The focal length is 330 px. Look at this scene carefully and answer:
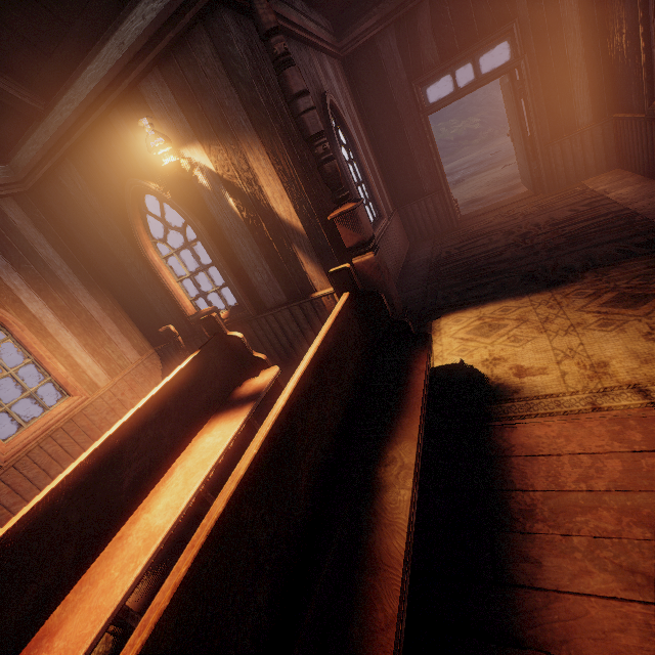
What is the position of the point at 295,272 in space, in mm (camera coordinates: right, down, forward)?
(-411, -699, 4180)

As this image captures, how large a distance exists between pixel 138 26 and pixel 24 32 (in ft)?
4.41

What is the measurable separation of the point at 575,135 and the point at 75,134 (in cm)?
761

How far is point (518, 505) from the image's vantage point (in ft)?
6.14

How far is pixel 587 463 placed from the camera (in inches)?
74.7

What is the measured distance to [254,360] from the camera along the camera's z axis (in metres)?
3.80

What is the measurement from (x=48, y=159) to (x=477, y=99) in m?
36.2

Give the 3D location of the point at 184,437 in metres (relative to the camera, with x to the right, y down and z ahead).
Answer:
(-1.34, 1.03, 3.06)

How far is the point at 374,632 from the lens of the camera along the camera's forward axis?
1.23m

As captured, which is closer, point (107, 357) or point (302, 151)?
point (302, 151)

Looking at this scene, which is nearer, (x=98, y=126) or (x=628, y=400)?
(x=628, y=400)

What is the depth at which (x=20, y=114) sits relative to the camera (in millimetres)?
4199

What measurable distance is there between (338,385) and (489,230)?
4976 mm

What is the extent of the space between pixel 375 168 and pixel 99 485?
21.4 feet

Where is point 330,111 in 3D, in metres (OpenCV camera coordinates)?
(0.04, -3.11, 4.71)

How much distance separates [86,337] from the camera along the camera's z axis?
504 centimetres

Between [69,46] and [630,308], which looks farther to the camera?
[69,46]

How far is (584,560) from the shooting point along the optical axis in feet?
5.06

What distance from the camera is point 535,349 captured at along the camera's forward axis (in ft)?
9.20

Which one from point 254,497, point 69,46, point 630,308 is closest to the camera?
point 254,497

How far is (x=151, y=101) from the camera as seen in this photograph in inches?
142

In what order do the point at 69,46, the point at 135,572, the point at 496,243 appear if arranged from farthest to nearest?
the point at 496,243, the point at 69,46, the point at 135,572

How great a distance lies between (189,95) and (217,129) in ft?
1.34
